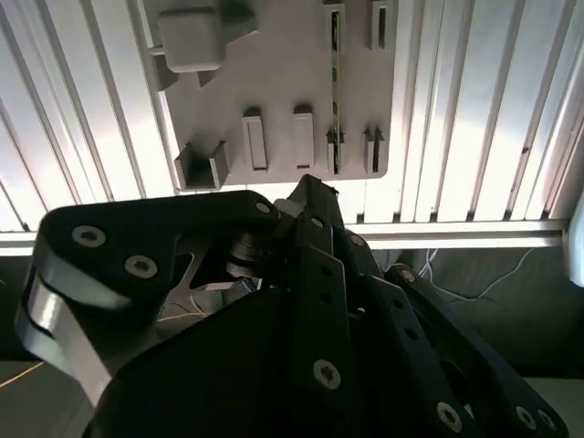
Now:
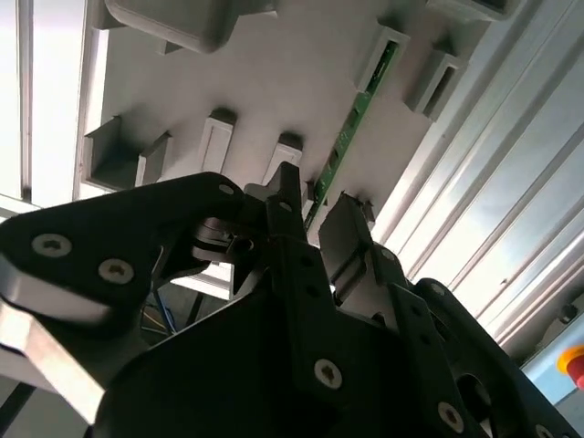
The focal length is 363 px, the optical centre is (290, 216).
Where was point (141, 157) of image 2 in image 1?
[211, 158]
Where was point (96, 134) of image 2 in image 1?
[180, 158]
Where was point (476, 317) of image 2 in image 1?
[517, 190]
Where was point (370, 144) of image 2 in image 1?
[358, 87]
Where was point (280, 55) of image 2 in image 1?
[270, 55]
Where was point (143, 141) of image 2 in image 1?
[209, 152]
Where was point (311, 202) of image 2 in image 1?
[332, 144]
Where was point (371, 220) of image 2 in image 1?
[384, 140]
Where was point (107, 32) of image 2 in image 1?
[163, 92]
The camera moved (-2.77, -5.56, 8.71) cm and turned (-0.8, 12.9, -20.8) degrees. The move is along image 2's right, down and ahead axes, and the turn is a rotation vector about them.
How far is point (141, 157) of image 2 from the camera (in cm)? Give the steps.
Match in image 1: (211, 158)
Lens distortion: small
Corrected for the turn = (211, 158) rotated by (0.8, -12.9, 20.8) degrees = (151, 107)
Shift in y = 107 - 157 = -50 px
Pixels from centre = 107 - 216 = -109 px
Depth = (focal length · move down - pixels from centre · move ahead) / shift = (363 · (-5.56) - (-109) · 8.71) / (-50) = (-2018.28 - (-949.39)) / (-50) = -1068.89 / (-50) = 21.4 cm
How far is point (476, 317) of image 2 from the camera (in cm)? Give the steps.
Match in image 1: (517, 190)
Lens distortion: small
Corrected for the turn = (517, 190) rotated by (0.8, -12.9, 20.8) degrees = (413, 248)
Shift in y = 248 - 317 = -69 px
Pixels from centre = 248 - 216 = 32 px
Depth = (focal length · move down - pixels from centre · move ahead) / shift = (363 · (-5.56) - 32 · 8.71) / (-69) = (-2018.28 - 278.72) / (-69) = -2297 / (-69) = 33.3 cm
